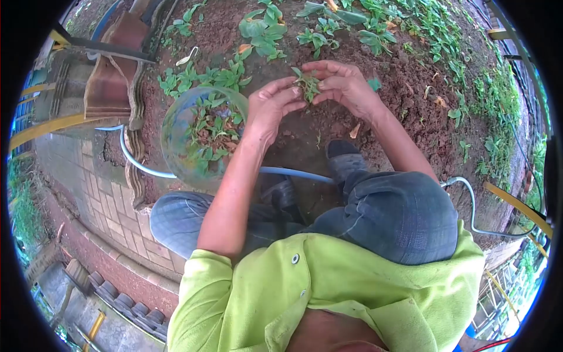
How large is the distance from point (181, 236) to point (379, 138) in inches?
15.58

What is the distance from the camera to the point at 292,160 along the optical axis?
508 millimetres

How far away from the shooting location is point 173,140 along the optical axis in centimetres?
40.4

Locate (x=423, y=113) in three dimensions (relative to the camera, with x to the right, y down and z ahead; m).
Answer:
(0.432, -0.210, 0.403)

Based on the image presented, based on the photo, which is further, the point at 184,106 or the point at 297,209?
the point at 297,209

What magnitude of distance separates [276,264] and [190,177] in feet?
1.06

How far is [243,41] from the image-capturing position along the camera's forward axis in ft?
1.25

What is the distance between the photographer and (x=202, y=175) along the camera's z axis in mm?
457

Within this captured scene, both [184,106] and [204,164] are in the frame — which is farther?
[204,164]

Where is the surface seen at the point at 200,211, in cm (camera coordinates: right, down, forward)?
(-15.1, 5.4, 29.6)

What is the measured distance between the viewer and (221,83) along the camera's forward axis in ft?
1.38

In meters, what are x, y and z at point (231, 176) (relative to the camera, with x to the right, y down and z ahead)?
(-0.080, -0.007, 0.268)

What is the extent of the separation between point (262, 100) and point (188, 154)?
1.037ft

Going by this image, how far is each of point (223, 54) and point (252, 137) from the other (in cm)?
34.6

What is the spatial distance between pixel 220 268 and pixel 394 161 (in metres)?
0.34

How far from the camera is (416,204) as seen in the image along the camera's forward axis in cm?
11.9

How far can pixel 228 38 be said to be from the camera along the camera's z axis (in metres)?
0.38

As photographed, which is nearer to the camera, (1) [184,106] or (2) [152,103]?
(1) [184,106]

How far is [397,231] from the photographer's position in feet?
0.39

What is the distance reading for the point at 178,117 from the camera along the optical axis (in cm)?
39.8

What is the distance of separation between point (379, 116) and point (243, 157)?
0.23 metres
